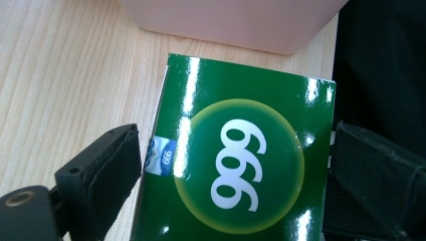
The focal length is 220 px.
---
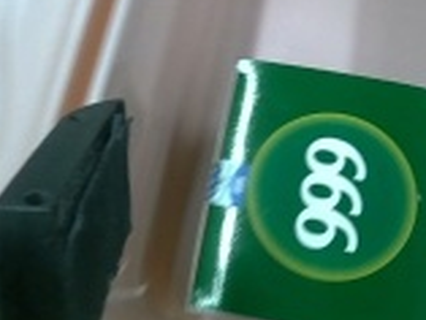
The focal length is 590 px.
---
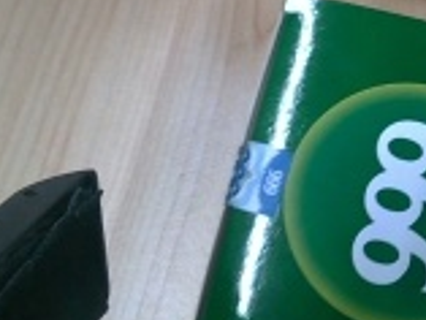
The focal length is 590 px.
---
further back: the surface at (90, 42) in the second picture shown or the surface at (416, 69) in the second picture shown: The surface at (416, 69) in the second picture shown.
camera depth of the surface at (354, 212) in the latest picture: 0.124 meters.
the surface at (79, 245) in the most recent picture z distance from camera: 0.089 meters.
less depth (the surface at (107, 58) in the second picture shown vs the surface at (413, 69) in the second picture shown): The surface at (107, 58) in the second picture shown.
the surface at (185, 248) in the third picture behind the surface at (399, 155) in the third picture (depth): 0.081 meters.
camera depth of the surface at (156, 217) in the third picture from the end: 0.086 meters.
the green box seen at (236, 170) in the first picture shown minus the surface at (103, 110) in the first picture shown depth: -0.083 meters.
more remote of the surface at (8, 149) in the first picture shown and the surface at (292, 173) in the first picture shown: The surface at (8, 149) in the first picture shown.
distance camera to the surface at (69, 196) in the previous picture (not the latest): 0.074 meters.
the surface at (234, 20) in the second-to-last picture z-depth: 0.289 meters.
